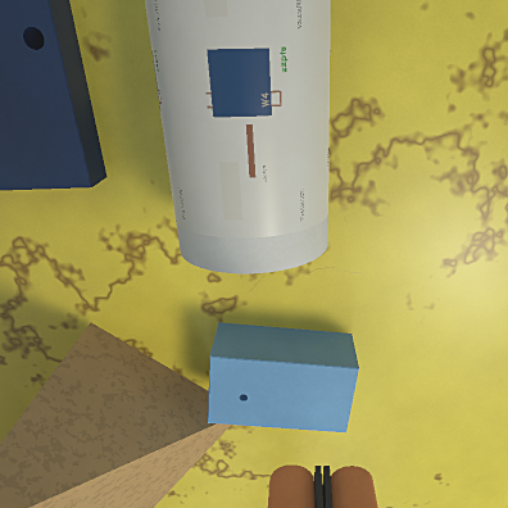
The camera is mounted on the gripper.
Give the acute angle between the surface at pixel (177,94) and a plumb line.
50°

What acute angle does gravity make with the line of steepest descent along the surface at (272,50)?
68°

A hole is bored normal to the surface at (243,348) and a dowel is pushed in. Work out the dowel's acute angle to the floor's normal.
90°

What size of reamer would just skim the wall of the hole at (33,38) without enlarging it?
0.8 cm

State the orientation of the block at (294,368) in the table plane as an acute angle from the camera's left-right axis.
4°

